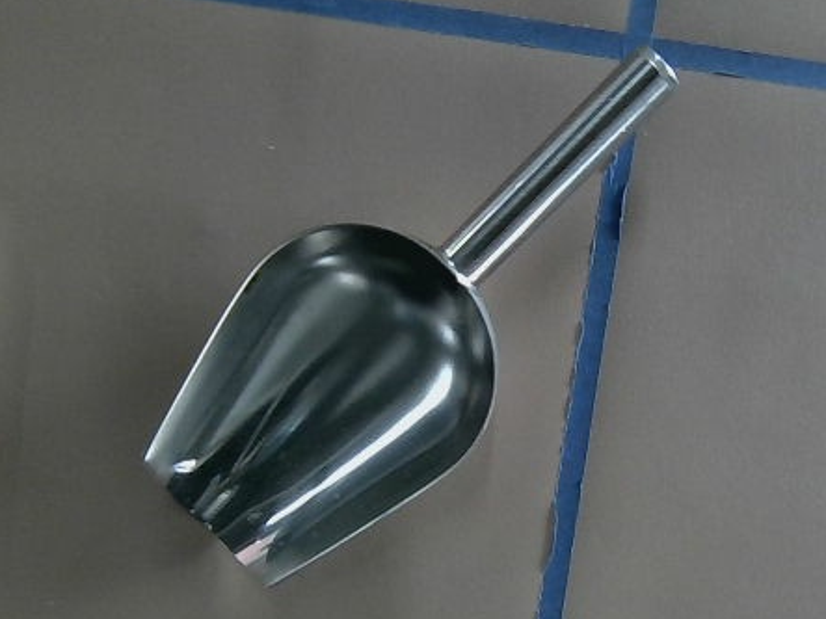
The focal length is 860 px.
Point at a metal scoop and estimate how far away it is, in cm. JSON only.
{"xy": [337, 391], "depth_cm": 32.2}
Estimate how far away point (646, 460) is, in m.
0.356
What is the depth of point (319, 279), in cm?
31.2
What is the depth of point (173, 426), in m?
0.329
